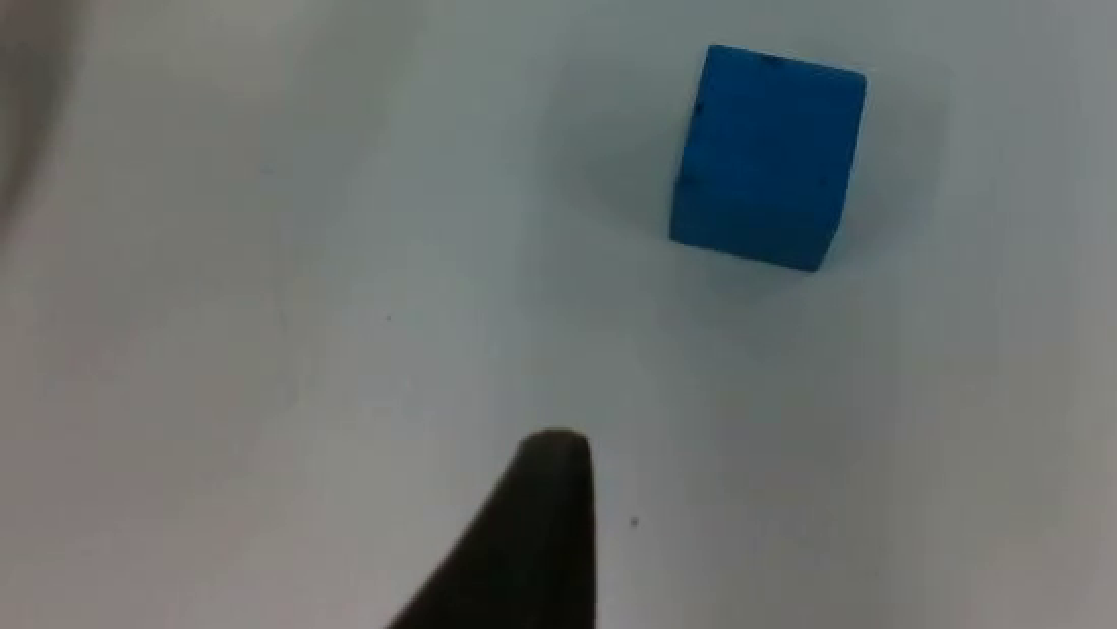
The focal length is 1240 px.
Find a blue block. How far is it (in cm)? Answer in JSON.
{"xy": [772, 157], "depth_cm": 36.6}
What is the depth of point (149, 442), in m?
0.382
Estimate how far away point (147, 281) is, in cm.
40.1
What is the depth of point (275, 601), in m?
0.365
